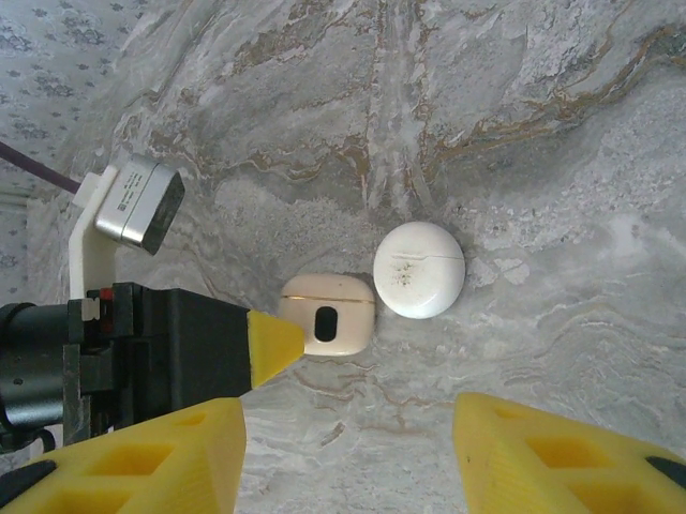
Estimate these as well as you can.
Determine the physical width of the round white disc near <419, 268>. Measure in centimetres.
5 cm
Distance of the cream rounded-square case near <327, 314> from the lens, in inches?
9 in
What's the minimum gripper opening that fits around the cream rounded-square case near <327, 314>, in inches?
2 in
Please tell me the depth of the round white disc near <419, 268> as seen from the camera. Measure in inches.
8 in
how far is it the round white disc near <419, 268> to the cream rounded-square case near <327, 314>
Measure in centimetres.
6 cm
